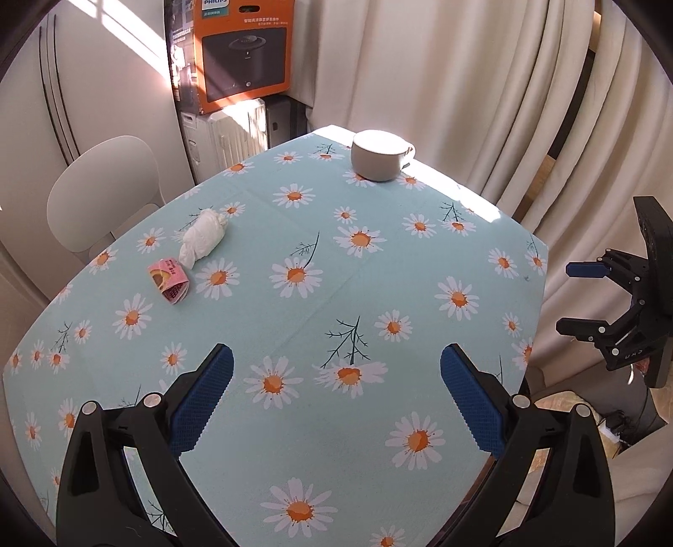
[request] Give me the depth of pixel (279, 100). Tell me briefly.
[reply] Pixel (279, 100) lies at roughly 101.7cm from the camera.
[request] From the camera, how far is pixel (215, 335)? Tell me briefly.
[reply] Pixel (215, 335) lies at roughly 25.6cm from the camera.
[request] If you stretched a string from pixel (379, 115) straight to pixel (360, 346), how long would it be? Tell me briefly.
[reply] The estimated distance from pixel (360, 346) to pixel (379, 115) is 86.3cm.
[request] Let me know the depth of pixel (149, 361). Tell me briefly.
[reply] The z-distance from the camera to pixel (149, 361) is 22.5cm.
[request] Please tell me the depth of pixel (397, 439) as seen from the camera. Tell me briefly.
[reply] Relative to the camera, pixel (397, 439) sits at a depth of 20.7cm.
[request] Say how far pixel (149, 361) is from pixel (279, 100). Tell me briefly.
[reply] The estimated distance from pixel (279, 100) to pixel (149, 361) is 122.2cm.
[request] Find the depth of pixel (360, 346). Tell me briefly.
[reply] From the viewpoint of this photo, pixel (360, 346) is 26.5cm away.
